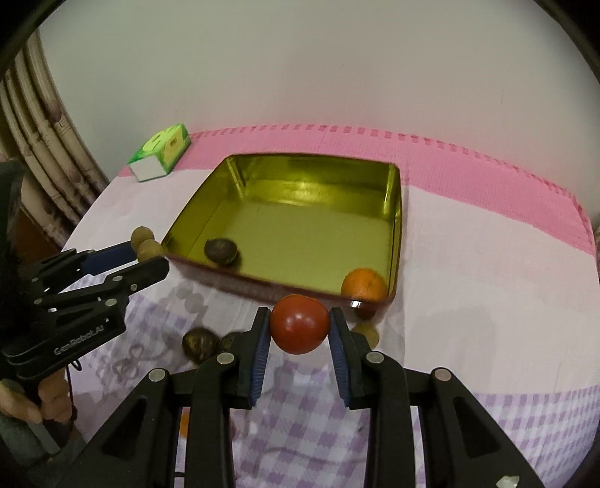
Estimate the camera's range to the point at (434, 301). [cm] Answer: 19.6 cm
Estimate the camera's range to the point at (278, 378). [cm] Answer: 18.1 cm
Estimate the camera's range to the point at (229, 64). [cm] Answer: 33.5 cm
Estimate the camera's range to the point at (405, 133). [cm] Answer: 35.9 cm
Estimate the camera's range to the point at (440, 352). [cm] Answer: 16.9 cm
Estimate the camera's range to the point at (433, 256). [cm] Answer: 22.3 cm
